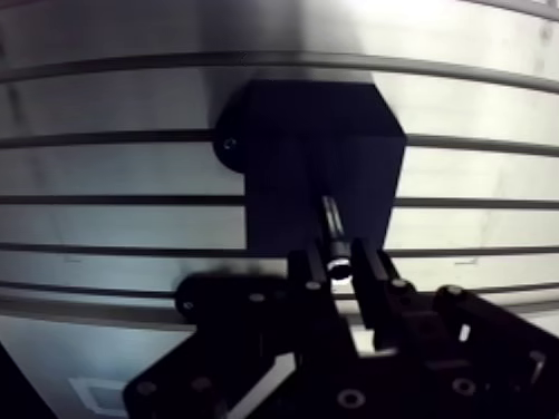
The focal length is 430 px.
distance from camera to the spot at (x=519, y=171), in m? 0.282
depth of the spot at (x=22, y=21)
Report lengths in m. 0.206
Estimate depth: the spot at (x=277, y=113). Report lengths in m. 0.204
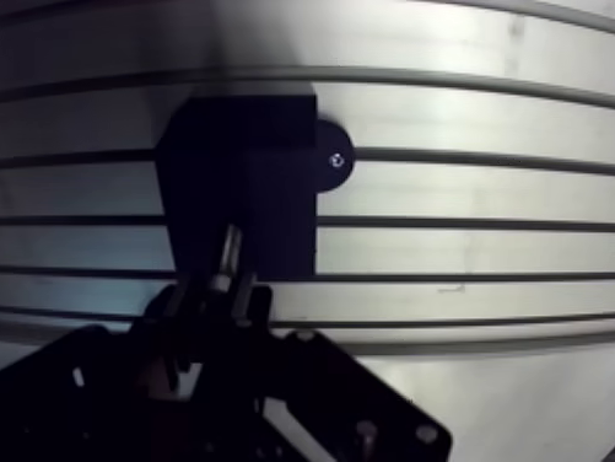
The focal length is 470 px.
distance from camera to the spot at (x=271, y=100), in m? 0.250
depth of the spot at (x=150, y=385)
Report lengths in m. 0.113
Estimate depth: the spot at (x=154, y=186). Report lengths in m. 0.295
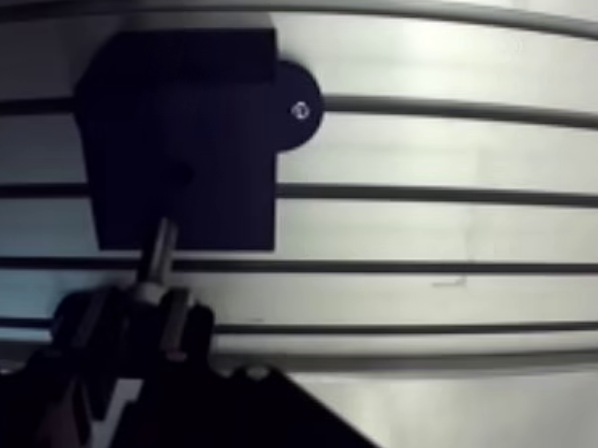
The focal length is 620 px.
distance from camera to the spot at (x=328, y=381), in m? 0.393
depth of the spot at (x=386, y=231)
Report lengths in m. 0.339
Estimate depth: the spot at (x=41, y=78). Report lengths in m. 0.276
